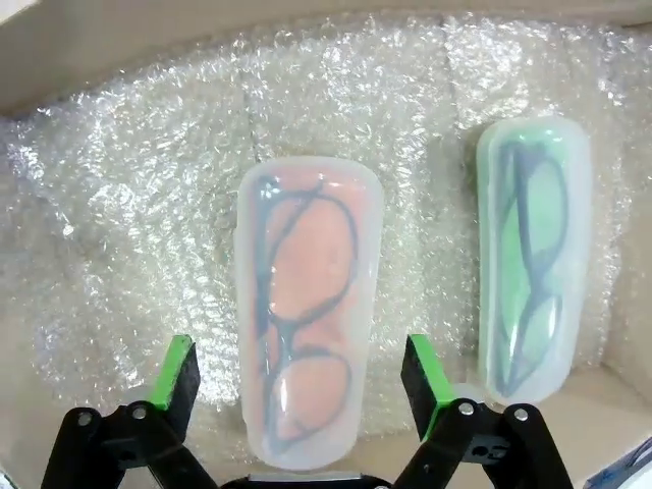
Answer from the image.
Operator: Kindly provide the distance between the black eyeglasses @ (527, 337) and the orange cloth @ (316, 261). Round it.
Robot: ~12 cm
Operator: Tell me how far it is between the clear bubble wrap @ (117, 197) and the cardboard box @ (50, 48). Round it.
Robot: ~9 cm
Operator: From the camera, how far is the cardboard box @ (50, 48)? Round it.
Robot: ~8 cm
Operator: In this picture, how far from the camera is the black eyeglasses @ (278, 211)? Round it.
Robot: ~17 cm
